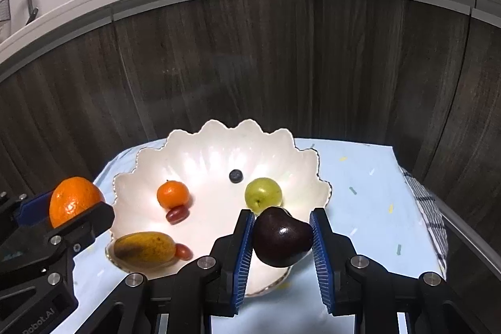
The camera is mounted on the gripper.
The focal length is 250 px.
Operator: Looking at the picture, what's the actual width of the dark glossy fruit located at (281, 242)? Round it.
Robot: roughly 3 cm
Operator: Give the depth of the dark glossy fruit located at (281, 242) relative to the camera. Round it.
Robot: roughly 10 cm
